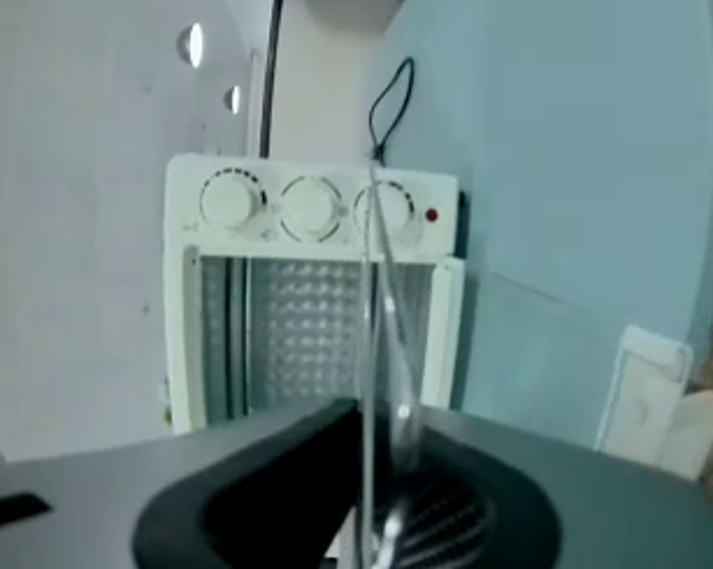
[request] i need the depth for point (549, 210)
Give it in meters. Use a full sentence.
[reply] Point (549, 210) sits 0.231 m from the camera.
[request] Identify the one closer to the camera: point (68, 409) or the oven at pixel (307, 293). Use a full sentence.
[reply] When point (68, 409) and the oven at pixel (307, 293) are compared by distance to the camera, the closer is the oven at pixel (307, 293).
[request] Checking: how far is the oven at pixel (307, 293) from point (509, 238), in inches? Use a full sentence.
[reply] From the oven at pixel (307, 293) to point (509, 238) it is 13.4 in.
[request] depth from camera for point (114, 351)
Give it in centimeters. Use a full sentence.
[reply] The depth of point (114, 351) is 390.7 cm.
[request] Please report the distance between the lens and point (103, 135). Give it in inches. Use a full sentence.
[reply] From where the picture was taken, point (103, 135) is about 127.8 in away.
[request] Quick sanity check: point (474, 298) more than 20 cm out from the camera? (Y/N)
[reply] Y
